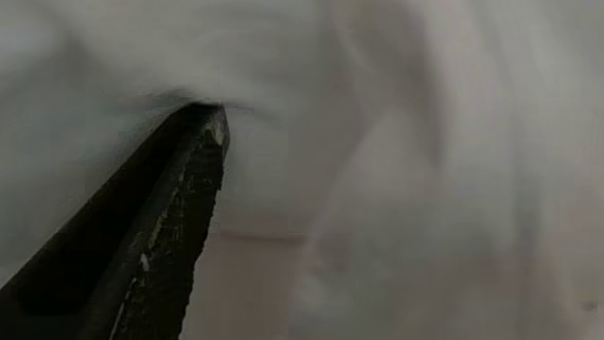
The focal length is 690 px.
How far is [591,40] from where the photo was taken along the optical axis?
12.1 centimetres

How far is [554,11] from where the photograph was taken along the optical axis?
118 mm

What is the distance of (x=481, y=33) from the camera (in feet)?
0.385

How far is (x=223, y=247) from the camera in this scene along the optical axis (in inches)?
5.11
